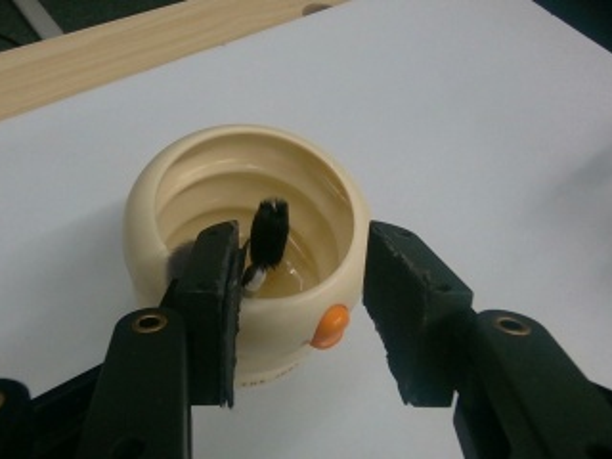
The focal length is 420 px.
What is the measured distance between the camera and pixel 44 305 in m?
0.21

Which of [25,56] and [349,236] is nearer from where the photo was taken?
[349,236]

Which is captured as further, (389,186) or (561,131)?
(561,131)

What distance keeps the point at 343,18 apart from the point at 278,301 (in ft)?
1.22

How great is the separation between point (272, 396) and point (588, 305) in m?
0.23

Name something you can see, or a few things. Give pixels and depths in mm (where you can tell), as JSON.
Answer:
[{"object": "small black brush", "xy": [268, 234]}, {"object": "orange knob", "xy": [329, 326], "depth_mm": 149}]

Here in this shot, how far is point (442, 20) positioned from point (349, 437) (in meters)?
0.43

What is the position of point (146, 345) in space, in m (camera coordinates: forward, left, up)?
(0.064, 0.026, -0.019)

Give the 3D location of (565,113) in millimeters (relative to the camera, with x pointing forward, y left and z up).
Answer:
(424, -249, 112)

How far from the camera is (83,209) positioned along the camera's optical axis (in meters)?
0.24

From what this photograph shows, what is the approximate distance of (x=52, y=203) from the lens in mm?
241

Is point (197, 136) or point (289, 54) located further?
point (289, 54)

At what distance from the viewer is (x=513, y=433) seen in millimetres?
57

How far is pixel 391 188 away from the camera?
316mm

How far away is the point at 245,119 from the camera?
1.041ft

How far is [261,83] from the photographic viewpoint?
13.50 inches

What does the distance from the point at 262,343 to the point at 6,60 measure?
0.34m

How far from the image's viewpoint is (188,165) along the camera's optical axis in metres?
0.18
